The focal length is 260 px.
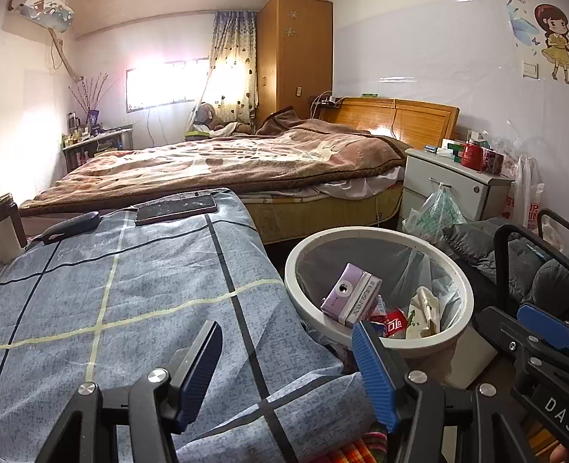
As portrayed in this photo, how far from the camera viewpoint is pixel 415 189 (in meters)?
0.935

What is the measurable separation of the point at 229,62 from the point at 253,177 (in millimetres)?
2318

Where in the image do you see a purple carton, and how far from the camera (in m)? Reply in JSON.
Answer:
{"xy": [350, 295], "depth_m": 0.216}

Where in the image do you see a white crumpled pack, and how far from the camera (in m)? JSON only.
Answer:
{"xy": [425, 305], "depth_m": 0.286}

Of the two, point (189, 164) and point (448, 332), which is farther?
point (189, 164)

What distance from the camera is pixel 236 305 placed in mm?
242

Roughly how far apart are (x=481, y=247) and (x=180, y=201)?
0.672 metres

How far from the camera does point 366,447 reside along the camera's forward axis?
120 mm

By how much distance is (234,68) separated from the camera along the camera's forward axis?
7.967ft

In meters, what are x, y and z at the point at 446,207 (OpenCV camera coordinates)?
(0.565, -0.098, 0.774)

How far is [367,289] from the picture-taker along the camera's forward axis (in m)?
0.214

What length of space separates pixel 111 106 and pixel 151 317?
303.9cm

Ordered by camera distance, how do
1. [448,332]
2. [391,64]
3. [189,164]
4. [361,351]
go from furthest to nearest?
[391,64]
[189,164]
[448,332]
[361,351]

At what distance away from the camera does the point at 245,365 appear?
17.8 cm

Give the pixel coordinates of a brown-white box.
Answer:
(3, 230)

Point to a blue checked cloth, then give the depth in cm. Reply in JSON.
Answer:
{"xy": [123, 305], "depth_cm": 23.5}

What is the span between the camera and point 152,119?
2.435m

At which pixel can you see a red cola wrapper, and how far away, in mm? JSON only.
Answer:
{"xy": [394, 324], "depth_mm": 309}

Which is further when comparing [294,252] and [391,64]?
[391,64]

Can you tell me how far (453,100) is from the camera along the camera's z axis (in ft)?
3.508

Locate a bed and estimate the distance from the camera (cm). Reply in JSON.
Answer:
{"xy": [227, 163], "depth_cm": 110.4}

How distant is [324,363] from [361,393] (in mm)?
56

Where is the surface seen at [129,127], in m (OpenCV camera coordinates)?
(-1.699, -1.198, 2.323)
